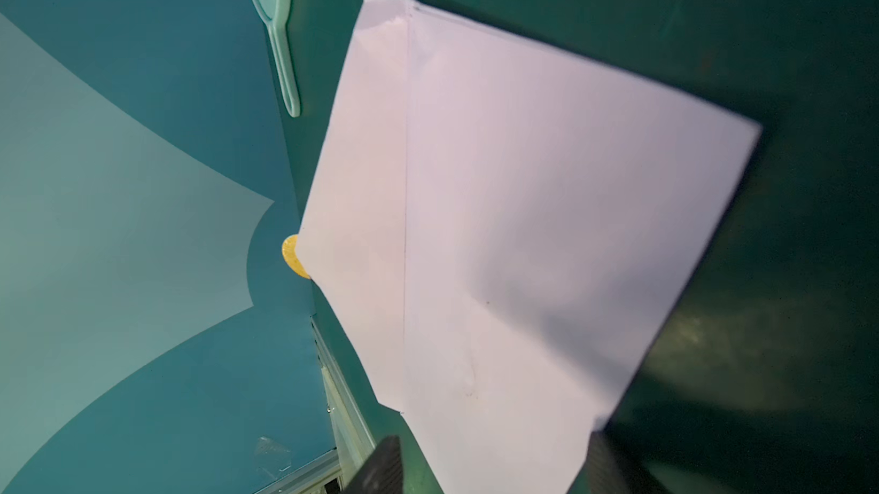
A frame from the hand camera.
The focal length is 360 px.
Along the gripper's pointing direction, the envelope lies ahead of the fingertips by 3.1 centimetres.
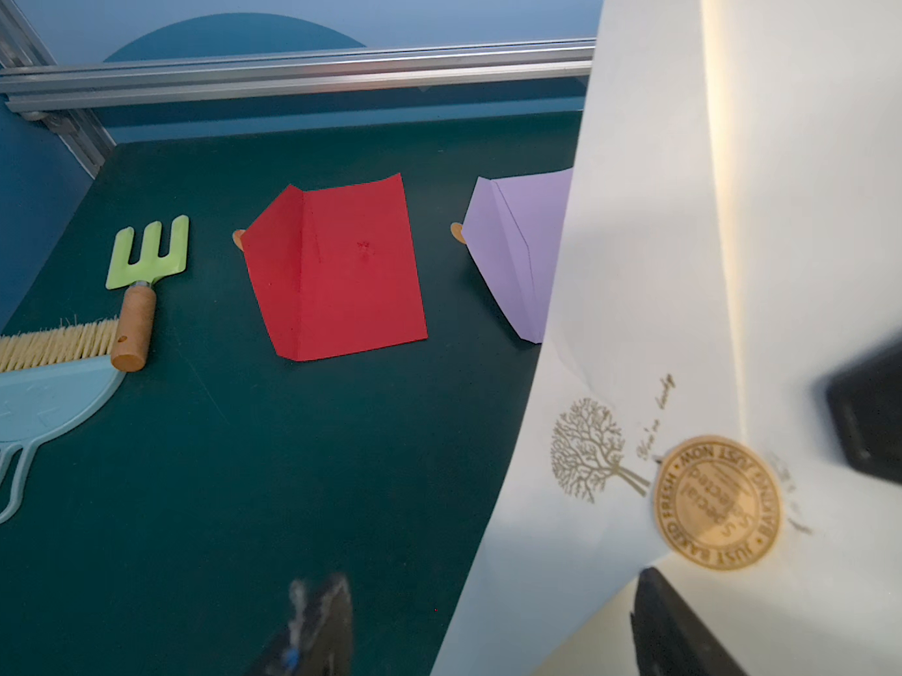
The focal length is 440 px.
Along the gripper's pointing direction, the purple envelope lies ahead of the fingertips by 39.3 centimetres.
